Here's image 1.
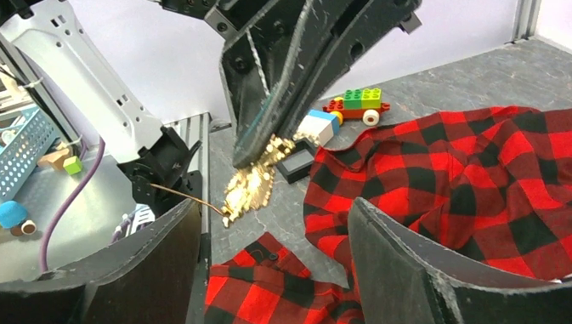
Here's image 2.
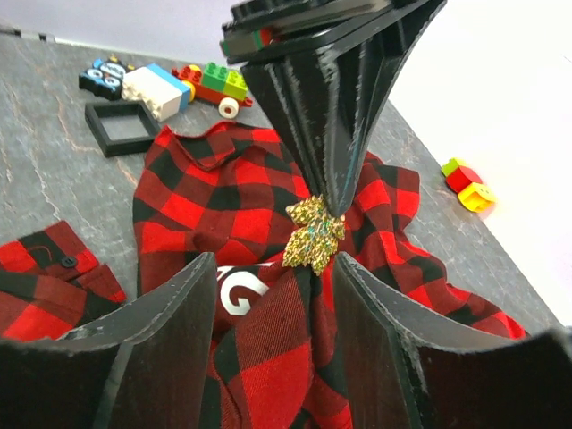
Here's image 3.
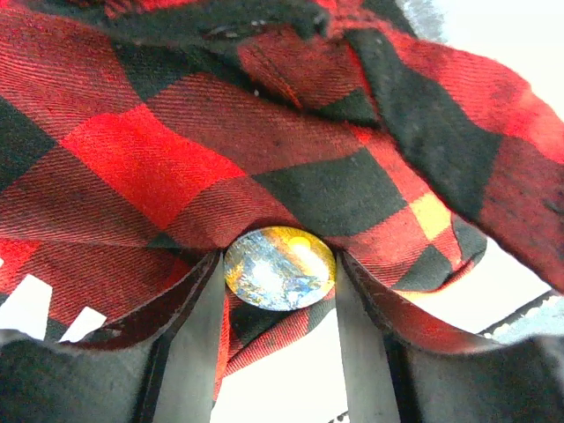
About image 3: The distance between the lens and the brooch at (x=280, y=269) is 13.5 cm.
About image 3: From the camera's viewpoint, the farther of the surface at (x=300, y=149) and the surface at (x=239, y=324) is the surface at (x=239, y=324).
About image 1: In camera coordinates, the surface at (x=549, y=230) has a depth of 38.6 cm.
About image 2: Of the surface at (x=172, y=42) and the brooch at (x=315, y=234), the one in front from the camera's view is the brooch at (x=315, y=234).
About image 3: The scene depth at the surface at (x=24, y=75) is 9.1 cm.
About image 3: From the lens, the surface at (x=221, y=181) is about 11.5 cm away.
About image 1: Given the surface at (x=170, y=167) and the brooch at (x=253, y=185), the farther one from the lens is the surface at (x=170, y=167).
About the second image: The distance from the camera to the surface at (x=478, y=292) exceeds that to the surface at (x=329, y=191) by 34.9 cm.
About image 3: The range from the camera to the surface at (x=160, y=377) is 6.7 cm.
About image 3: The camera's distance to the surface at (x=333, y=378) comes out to 21.4 cm.
